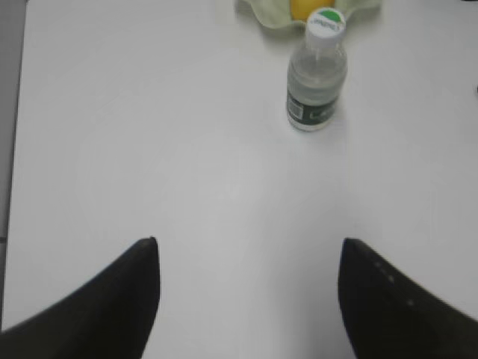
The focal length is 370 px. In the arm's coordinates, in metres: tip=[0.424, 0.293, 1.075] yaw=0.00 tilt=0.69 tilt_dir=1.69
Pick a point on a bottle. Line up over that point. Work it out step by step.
Bottle: at (317, 65)
Going straight down, the gripper lands at: (268, 284)
Offset right in the image ≈ 0.051 m
Offset up in the image ≈ 0.189 m
Image right, in the arm's axes = (cos(yaw), sin(yaw)) = (cos(0.00), sin(0.00)) = (1.000, 0.000)
Image up, in the arm's axes = (-sin(yaw), cos(yaw)) = (0.000, 1.000)
Move = offset right × image right + offset up × image up = 0.051 × (1.000, 0.000) + 0.189 × (0.000, 1.000) = (0.051, 0.189) m
New position = tip + move = (0.424, 0.293) + (0.051, 0.189) = (0.475, 0.482) m
Length of the move = √(0.051² + 0.189²) = 0.196 m
Lined up before the move (within 0.02 m)? 0.196 ≥ 0.02, so no
